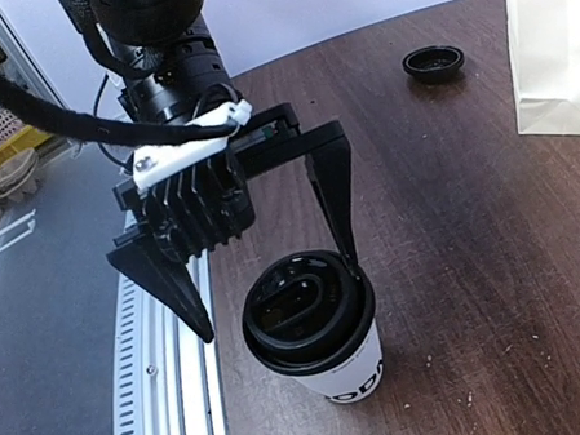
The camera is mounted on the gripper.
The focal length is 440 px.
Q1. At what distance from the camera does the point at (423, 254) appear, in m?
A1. 0.399 m

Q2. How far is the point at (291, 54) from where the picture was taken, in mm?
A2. 776 mm

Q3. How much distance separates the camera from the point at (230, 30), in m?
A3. 0.754 m

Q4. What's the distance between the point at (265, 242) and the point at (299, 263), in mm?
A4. 204 mm

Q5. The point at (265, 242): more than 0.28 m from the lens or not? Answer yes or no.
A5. yes

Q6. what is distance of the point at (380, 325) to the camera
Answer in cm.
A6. 36.7 cm

